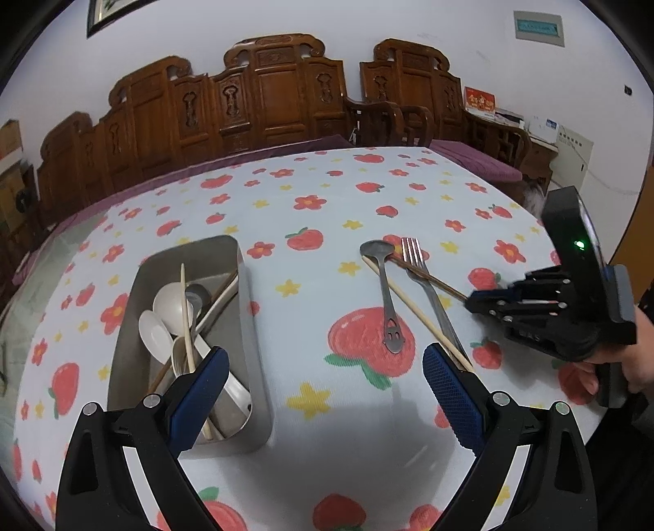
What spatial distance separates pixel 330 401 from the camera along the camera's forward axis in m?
0.180

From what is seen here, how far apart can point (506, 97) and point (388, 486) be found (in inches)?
87.34

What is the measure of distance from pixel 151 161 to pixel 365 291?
1.370 meters

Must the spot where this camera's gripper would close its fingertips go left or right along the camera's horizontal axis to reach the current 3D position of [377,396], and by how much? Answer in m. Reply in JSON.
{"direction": "right", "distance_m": 0.041}

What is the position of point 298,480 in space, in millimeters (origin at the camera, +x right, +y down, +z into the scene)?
(-20, 143, 134)

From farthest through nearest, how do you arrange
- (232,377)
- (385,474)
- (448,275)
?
(448,275) → (232,377) → (385,474)

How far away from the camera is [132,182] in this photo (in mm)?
1003

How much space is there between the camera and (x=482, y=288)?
25.7cm

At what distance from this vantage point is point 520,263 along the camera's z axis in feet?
0.944

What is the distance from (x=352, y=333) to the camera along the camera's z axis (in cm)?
22.7

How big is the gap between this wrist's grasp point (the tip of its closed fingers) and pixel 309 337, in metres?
0.098

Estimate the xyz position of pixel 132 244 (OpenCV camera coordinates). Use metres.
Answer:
(-0.359, -0.063, 0.361)

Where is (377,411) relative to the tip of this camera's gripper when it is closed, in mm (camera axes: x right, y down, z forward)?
(40, 68, 42)

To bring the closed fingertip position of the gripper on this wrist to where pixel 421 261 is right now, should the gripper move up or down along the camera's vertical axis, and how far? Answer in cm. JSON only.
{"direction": "up", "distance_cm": 5.4}

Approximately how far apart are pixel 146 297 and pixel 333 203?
312 mm

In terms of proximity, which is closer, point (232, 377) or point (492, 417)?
point (492, 417)

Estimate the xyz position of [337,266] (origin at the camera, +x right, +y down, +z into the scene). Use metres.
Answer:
(0.012, -0.014, 0.292)

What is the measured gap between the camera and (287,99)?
1.033 metres

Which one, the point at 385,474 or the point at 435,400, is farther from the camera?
the point at 435,400

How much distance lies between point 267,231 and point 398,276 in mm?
194

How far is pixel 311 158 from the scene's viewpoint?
59.1 centimetres

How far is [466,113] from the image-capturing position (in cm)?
116.0

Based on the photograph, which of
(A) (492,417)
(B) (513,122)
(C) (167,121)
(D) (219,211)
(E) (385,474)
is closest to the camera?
(A) (492,417)

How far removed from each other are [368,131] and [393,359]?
1001 mm

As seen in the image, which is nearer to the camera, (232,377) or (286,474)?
(286,474)

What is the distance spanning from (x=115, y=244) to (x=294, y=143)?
1.020 m

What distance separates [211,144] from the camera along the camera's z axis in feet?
3.441
